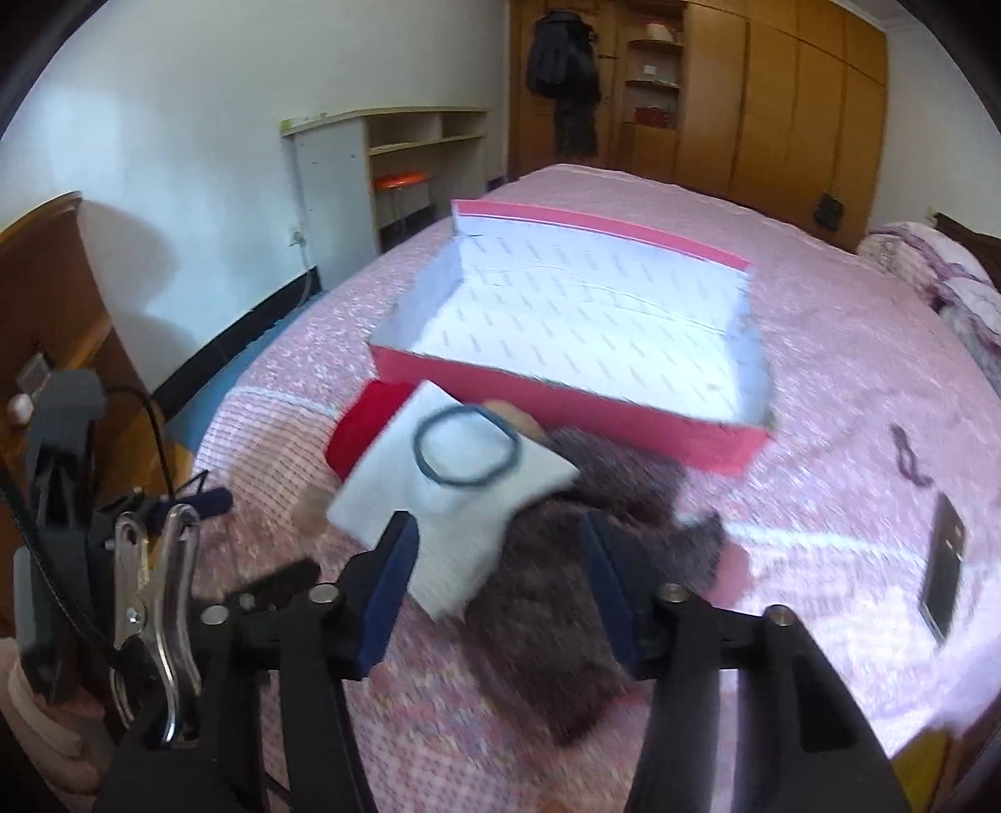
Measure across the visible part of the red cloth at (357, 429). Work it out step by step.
Physical span ≈ 7.1 cm
Edge pixels: (329, 466), (394, 383)
Span in the image = √((394 − 329)² + (466 − 383)²) = 105 px
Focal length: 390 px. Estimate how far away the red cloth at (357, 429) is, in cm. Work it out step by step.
Depth = focal length × physical span ÷ span in the image = 390 × 7.1 ÷ 105 = 26.4 cm
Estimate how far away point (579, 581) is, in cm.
15.2
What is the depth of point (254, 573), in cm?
19.5
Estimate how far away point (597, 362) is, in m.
0.300
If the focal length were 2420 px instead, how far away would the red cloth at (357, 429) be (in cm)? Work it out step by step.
Depth = focal length × physical span ÷ span in the image = 2420 × 7.1 ÷ 105 = 163.6 cm
